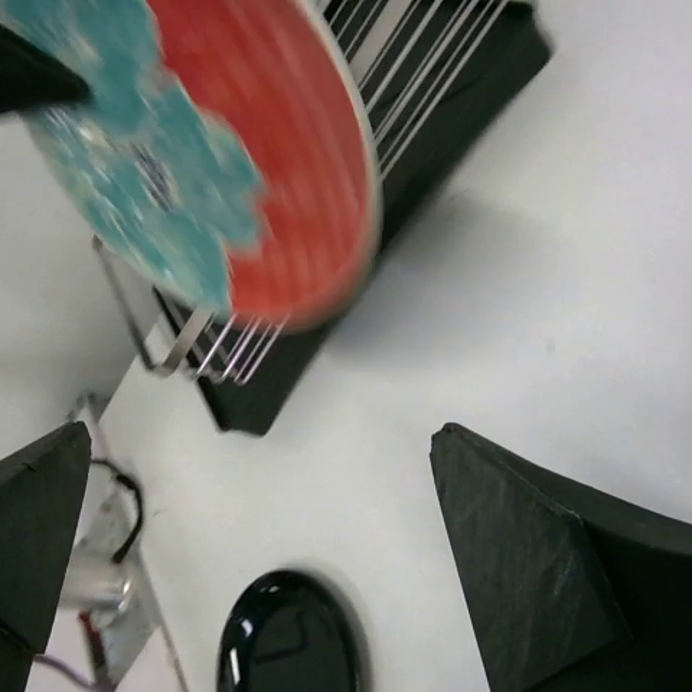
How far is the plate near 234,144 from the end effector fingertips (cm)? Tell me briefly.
17.4 centimetres away.
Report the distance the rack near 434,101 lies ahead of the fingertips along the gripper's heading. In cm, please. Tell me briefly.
The rack near 434,101: 35.6 centimetres.
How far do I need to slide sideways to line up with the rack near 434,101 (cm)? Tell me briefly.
About 13.4 centimetres right, I think.
